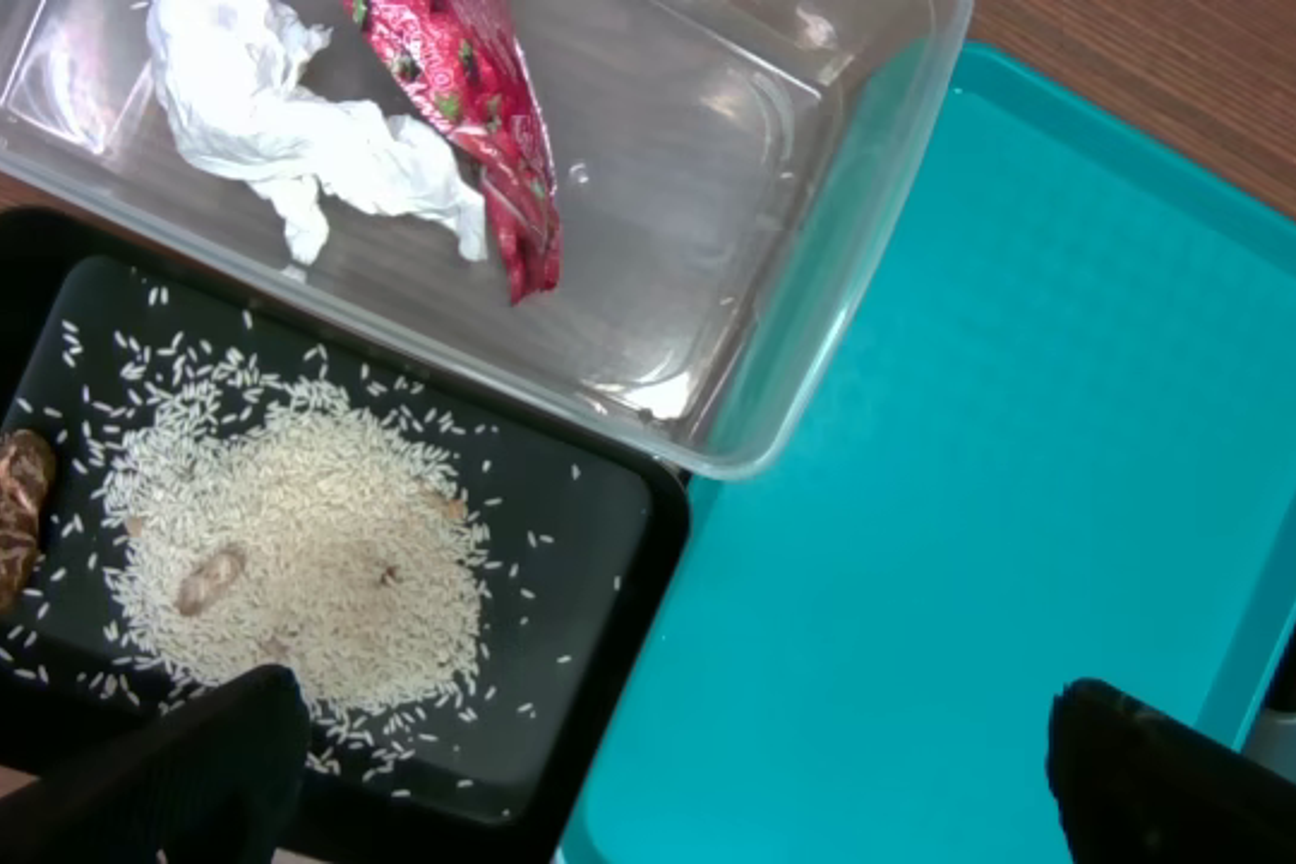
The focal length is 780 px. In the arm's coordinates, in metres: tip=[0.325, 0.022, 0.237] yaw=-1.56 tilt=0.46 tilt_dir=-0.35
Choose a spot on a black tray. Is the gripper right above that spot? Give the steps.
Black tray: pixel (610, 529)
Going straight down, the gripper lands at: (584, 495)
Error right in the picture ≈ 0.011 m
Error up in the picture ≈ -0.014 m
Picture right, in the arm's axes = (cos(yaw), sin(yaw)) = (cos(-1.56), sin(-1.56)) = (0.011, -1.000)
Picture up, in the arm's axes = (-sin(yaw), cos(yaw)) = (1.000, 0.011)
Move = error right · picture right + error up · picture up = 0.011 · (0.011, -1.000) + (-0.014) · (1.000, 0.011) = (-0.014, -0.011) m
New position = tip + move = (0.325, 0.022) + (-0.014, -0.011) = (0.311, 0.011) m
Length of the move = √((-0.014)² + (-0.011)²) = 0.018 m
Lined up (within 0.02 m)? 0.018 < 0.02, so yes
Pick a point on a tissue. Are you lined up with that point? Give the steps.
Tissue: pixel (298, 133)
Going straight down, the gripper lands at: (584, 495)
Error right in the picture ≈ -0.103 m
Error up in the picture ≈ 0.134 m
Picture right, in the arm's axes = (cos(yaw), sin(yaw)) = (cos(-1.56), sin(-1.56)) = (0.011, -1.000)
Picture up, in the arm's axes = (-sin(yaw), cos(yaw)) = (1.000, 0.011)
Move = error right · picture right + error up · picture up = -0.103 · (0.011, -1.000) + 0.134 · (1.000, 0.011) = (0.133, 0.104) m
New position = tip + move = (0.325, 0.022) + (0.133, 0.104) = (0.458, 0.126) m
Length of the move = √(0.133² + 0.104²) = 0.169 m
Lined up (within 0.02 m)? 0.169 ≥ 0.02, so no
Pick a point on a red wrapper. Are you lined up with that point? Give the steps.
Red wrapper: pixel (486, 121)
Going straight down, the gripper lands at: (584, 495)
Error right in the picture ≈ -0.038 m
Error up in the picture ≈ 0.141 m
Picture right, in the arm's axes = (cos(yaw), sin(yaw)) = (cos(-1.56), sin(-1.56)) = (0.011, -1.000)
Picture up, in the arm's axes = (-sin(yaw), cos(yaw)) = (1.000, 0.011)
Move = error right · picture right + error up · picture up = -0.038 · (0.011, -1.000) + 0.141 · (1.000, 0.011) = (0.141, 0.040) m
New position = tip + move = (0.325, 0.022) + (0.141, 0.040) = (0.466, 0.062) m
Length of the move = √(0.141² + 0.040²) = 0.147 m
Lined up (within 0.02 m)? 0.147 ≥ 0.02, so no
